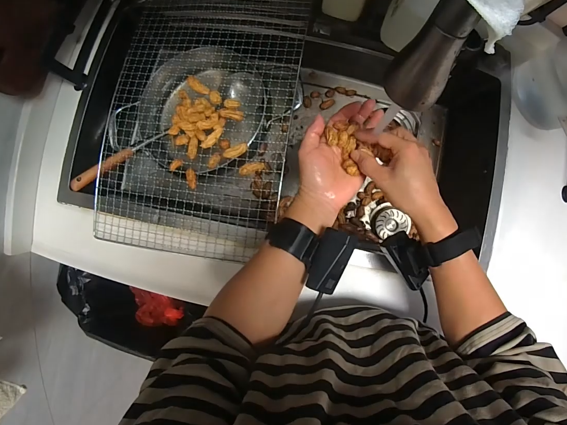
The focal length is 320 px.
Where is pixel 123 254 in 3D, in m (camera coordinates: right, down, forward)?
(-0.249, 0.061, 0.445)

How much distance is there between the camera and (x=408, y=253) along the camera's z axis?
1.105ft

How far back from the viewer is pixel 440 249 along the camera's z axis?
30.9 centimetres

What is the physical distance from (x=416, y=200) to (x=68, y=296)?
70.0 cm

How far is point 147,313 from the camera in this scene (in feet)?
1.975

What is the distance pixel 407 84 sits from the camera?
0.222 metres

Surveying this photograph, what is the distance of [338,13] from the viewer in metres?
0.422

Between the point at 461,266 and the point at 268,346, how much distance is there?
0.219 metres

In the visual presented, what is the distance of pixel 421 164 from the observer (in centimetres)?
32.1

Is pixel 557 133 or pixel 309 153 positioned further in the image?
pixel 557 133

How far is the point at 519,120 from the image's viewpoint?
43.4cm

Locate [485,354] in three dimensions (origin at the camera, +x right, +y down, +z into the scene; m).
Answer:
(0.204, 0.145, 0.254)

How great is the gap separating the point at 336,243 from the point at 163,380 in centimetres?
21.6

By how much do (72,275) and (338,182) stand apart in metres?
0.576

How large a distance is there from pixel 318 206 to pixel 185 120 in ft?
0.740

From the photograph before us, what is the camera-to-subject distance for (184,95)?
44.2 cm

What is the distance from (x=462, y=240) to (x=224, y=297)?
25.9 cm

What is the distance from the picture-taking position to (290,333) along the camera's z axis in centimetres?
35.5

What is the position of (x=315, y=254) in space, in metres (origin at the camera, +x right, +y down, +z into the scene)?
(0.034, 0.045, 0.338)

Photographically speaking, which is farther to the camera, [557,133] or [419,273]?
[557,133]
